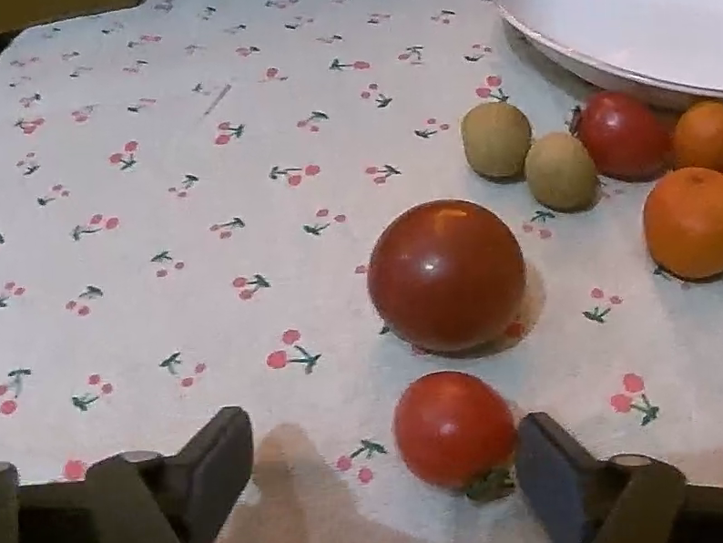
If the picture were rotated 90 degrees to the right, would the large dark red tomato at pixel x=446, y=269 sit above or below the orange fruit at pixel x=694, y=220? Above
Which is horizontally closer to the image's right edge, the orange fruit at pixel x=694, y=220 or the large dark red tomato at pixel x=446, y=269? The orange fruit
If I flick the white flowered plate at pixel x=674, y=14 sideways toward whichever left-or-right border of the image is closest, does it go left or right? Right
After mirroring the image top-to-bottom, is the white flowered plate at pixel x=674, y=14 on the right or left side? Right
